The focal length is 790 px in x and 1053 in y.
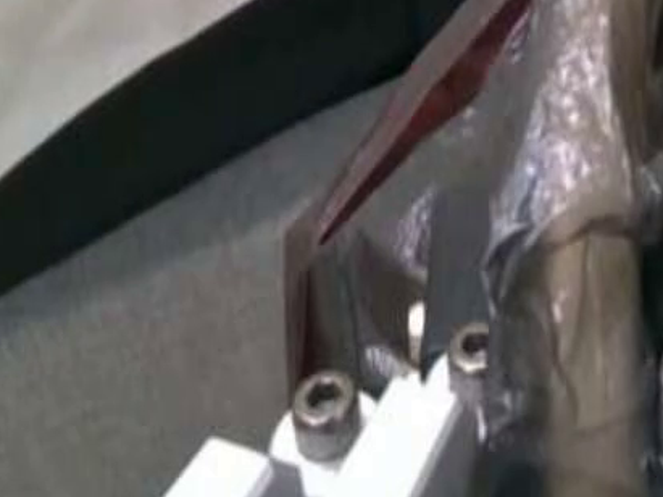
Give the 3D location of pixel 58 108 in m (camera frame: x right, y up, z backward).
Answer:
(-0.109, 0.044, -0.346)

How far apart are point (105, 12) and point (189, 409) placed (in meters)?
0.198

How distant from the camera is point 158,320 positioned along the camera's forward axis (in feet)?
1.471

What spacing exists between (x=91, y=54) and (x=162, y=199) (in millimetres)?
108

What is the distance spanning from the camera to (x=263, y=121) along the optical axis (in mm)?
435

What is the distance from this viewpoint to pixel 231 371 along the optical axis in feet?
1.531

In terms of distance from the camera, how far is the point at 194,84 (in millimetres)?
402

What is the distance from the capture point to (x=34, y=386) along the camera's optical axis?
448 millimetres

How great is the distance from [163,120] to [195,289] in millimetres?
75

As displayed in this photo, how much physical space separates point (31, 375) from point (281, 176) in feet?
0.478

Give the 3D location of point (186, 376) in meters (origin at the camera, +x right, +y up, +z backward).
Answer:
(-0.076, -0.051, -0.462)

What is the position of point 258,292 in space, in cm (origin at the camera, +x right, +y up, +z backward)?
(-3.8, -1.7, -45.4)

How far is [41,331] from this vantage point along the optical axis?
1.441ft

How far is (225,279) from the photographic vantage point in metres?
0.448

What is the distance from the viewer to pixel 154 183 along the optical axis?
0.429 metres

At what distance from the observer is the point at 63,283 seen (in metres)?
0.436
